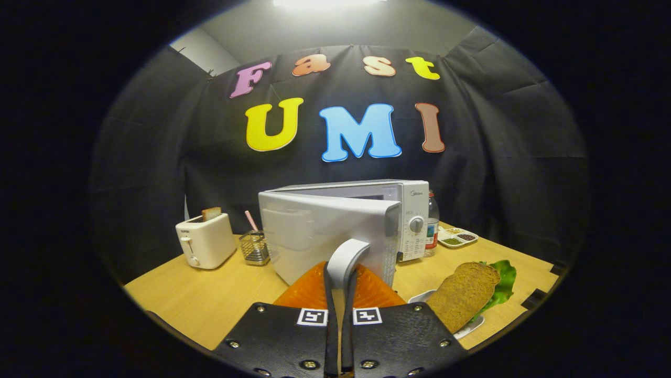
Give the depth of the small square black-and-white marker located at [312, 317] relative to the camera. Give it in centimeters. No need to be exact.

Approximately 6 cm.

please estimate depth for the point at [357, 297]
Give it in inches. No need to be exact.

Approximately 3 in.

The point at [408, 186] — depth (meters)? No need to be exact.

Approximately 0.37 m.

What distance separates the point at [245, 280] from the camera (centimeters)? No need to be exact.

Approximately 33 cm.

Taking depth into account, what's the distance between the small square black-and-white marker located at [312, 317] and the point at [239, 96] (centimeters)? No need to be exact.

Approximately 112 cm.

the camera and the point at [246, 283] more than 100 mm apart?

Yes.

